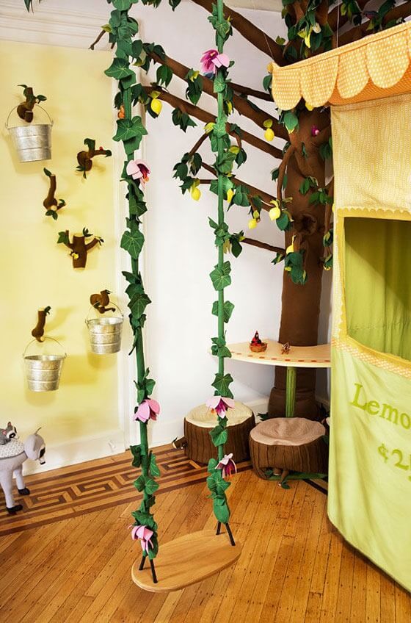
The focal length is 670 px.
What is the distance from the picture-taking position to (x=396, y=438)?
8.75 feet

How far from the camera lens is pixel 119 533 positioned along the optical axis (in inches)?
124

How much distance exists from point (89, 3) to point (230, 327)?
207 cm

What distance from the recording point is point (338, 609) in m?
2.59

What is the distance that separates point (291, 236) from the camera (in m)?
4.02

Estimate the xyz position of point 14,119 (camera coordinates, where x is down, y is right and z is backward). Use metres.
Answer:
(-1.00, -1.00, -3.49)

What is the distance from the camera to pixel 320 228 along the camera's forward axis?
393 cm

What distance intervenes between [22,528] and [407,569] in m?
1.78

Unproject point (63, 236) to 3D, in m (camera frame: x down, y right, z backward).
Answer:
(-0.41, -0.78, -3.66)

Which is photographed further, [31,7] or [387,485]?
[31,7]

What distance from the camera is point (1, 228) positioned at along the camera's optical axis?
140 inches

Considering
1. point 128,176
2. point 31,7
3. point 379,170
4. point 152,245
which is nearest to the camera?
point 128,176

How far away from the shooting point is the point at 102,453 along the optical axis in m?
4.02

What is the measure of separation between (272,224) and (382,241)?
127 centimetres

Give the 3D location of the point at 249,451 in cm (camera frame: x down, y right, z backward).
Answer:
(81, 26, -385)

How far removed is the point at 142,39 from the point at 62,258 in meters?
1.31

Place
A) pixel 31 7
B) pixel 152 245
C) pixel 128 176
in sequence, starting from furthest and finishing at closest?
pixel 152 245 → pixel 31 7 → pixel 128 176

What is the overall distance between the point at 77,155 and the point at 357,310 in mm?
1764

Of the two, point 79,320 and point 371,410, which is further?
point 79,320

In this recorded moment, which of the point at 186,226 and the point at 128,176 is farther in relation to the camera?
the point at 186,226

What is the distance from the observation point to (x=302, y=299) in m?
4.12

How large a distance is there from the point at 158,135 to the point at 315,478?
2.15m

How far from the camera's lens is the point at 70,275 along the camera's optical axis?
378cm
